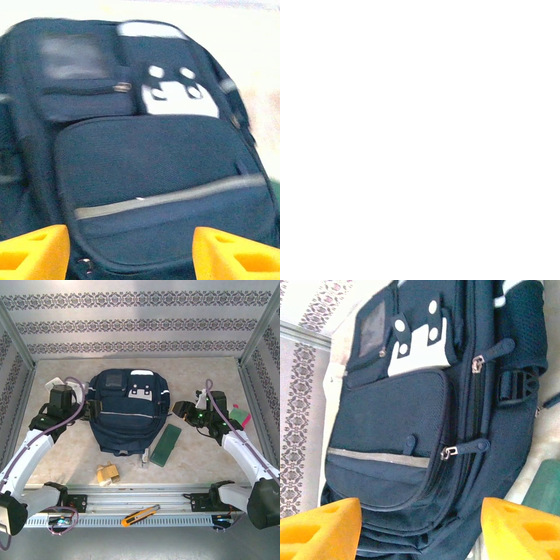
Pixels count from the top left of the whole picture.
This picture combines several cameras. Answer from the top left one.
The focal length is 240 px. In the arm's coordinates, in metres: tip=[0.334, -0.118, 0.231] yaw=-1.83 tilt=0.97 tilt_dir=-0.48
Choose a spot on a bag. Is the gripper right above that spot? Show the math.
Bag: pixel (151, 167)
Where the gripper would land: (82, 257)
Offset right in the image ≈ 0.063 m
Offset up in the image ≈ 0.089 m
Image right, in the arm's axes = (cos(yaw), sin(yaw)) = (cos(-1.83), sin(-1.83)) = (-0.256, -0.967)
Image up, in the arm's axes = (-sin(yaw), cos(yaw)) = (0.967, -0.256)
Move = offset right × image right + offset up × image up = 0.063 × (-0.256, -0.967) + 0.089 × (0.967, -0.256) = (0.070, -0.084) m
New position = tip + move = (0.334, -0.118) + (0.070, -0.084) = (0.404, -0.202) m
Distance to move = √(0.070² + (-0.084)²) = 0.109 m
Lined up (within 0.02 m)? 0.109 ≥ 0.02, so no
